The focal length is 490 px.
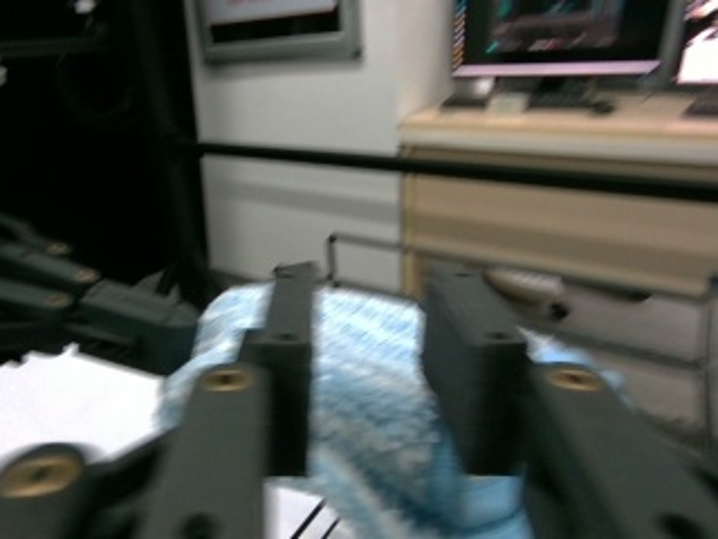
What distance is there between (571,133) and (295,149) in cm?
70.1

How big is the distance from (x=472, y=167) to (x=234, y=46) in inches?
39.09

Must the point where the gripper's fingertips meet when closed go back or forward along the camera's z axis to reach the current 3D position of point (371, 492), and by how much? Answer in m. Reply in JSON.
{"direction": "forward", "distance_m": 0.024}

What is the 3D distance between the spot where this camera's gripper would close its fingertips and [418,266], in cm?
155.0

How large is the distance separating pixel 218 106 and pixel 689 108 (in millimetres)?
1433

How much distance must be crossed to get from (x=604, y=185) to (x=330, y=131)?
34.57 inches

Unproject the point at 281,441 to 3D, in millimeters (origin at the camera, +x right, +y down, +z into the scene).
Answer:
(-13, 30, 83)

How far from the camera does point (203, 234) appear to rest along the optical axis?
1.99m

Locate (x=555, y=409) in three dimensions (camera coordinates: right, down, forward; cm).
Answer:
(2.6, 1.9, 6.7)

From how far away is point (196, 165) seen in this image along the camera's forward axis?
1.82 m

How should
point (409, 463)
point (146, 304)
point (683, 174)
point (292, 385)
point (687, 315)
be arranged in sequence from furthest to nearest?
point (687, 315), point (683, 174), point (146, 304), point (409, 463), point (292, 385)

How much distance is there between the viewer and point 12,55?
1.21 m

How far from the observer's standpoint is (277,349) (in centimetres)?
7.9

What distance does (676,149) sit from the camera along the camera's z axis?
1131 millimetres

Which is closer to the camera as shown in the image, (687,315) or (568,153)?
(568,153)

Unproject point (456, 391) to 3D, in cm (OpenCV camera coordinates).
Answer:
(1.7, 2.1, 8.7)

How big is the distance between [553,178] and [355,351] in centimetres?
92.7

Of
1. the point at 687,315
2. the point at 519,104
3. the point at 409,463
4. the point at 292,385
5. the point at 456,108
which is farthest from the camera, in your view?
the point at 687,315

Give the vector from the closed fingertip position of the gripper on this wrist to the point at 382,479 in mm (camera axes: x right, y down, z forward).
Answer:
(5, 52, 22)

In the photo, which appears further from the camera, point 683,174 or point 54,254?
point 683,174

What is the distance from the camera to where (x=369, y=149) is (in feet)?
5.01

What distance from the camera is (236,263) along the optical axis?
2.07 m

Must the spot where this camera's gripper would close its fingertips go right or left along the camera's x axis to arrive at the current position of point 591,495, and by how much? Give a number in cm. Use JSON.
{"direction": "right", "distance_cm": 2.4}

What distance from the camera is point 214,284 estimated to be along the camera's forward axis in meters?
1.84

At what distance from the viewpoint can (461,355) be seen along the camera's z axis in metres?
0.08

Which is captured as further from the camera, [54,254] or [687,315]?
[687,315]

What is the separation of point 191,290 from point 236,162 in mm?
519
